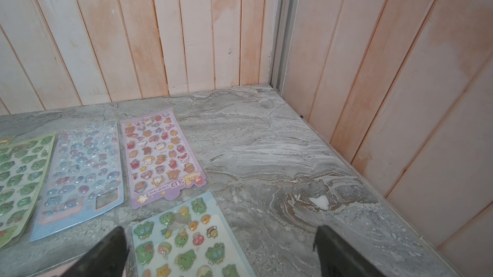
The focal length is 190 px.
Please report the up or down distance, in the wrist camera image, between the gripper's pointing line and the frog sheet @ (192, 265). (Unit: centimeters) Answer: down by 10.7
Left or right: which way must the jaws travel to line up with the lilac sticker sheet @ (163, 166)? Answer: left
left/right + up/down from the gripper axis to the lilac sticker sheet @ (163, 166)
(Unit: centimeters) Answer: left by 9.0, down by 8.8
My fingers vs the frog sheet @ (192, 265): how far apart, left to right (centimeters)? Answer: left by 3.1
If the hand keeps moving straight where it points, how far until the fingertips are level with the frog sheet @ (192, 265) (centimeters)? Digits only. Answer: 4.8
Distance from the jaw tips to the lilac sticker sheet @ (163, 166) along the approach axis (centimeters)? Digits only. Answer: 16.9
